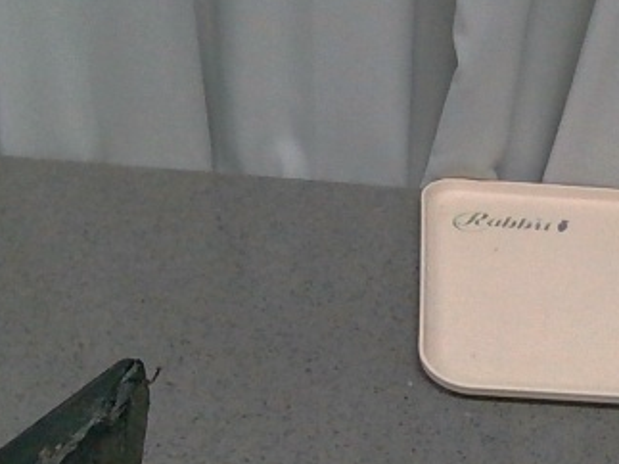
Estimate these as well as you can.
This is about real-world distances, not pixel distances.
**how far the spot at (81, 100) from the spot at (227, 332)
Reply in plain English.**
My estimate is 11.7 inches.

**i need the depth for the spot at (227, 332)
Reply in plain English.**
Close to 20.8 inches.

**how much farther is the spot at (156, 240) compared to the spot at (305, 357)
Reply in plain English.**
Roughly 4.6 inches farther from the camera.

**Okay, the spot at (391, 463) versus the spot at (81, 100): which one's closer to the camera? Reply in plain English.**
That would be the spot at (391, 463).

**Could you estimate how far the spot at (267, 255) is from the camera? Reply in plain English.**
About 23.9 inches.

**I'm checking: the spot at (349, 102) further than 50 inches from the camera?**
No

